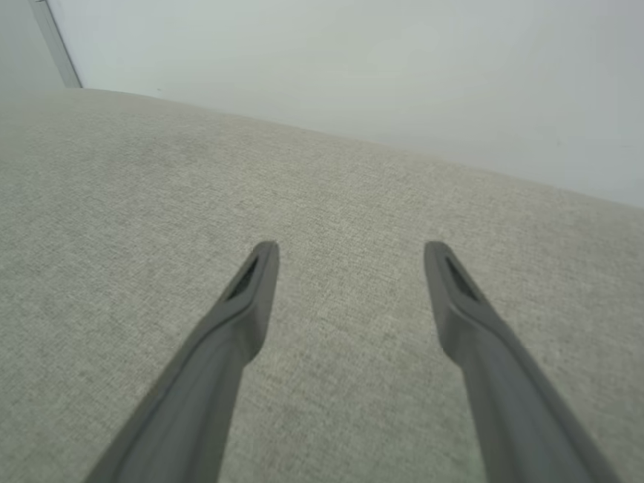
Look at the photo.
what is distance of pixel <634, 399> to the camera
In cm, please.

12.4 centimeters

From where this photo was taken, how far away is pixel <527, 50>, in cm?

36.1 centimeters

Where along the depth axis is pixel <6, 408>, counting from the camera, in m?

0.136 meters

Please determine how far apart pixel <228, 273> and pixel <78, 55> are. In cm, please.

87.4 centimeters

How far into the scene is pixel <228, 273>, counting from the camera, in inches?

7.2 inches

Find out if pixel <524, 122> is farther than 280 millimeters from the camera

yes

